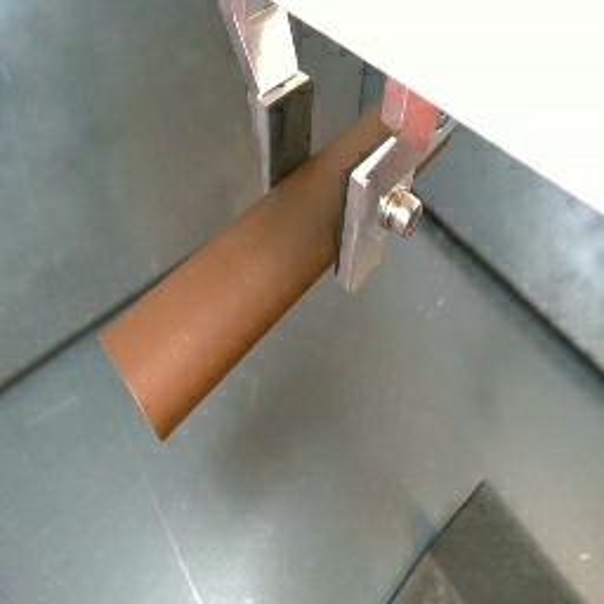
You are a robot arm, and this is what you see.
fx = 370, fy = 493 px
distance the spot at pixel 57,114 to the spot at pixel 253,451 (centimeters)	19.4
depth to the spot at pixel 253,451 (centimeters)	21.5
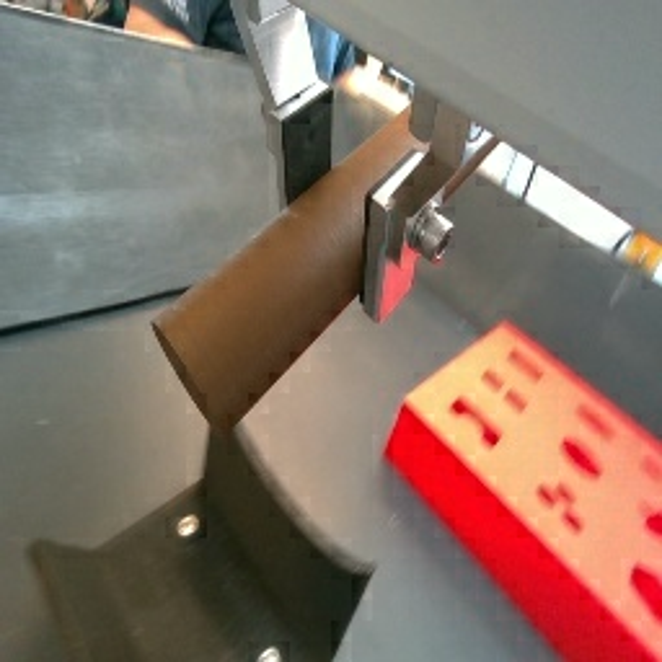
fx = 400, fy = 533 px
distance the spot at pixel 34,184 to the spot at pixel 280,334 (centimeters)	32.5
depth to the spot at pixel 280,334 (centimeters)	11.7
